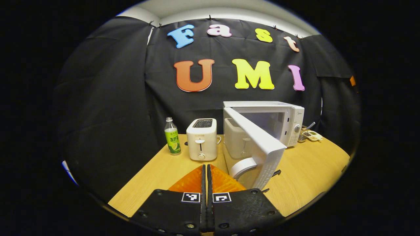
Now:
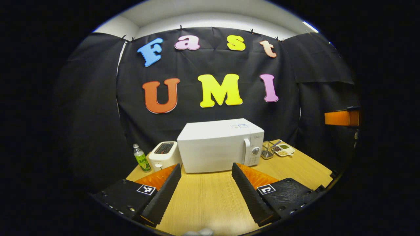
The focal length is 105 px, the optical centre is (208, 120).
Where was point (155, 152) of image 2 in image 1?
[193, 126]
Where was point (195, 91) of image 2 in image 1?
[230, 73]
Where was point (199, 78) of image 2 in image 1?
[233, 61]
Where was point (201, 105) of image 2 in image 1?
[236, 86]
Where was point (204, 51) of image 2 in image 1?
[236, 39]
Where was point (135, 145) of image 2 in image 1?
[168, 119]
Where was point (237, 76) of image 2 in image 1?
[268, 64]
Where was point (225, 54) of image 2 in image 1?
[255, 43]
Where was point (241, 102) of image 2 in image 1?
[273, 87]
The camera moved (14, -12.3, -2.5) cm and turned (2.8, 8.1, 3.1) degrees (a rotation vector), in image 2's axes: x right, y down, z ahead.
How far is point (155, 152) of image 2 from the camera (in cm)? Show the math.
Same point in image 1: (193, 126)
Lens distortion: too large to triangulate
Depth ≈ 44.6 cm
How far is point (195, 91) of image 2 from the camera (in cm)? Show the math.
Same point in image 1: (230, 73)
Lens distortion: too large to triangulate
Depth ≈ 75.8 cm
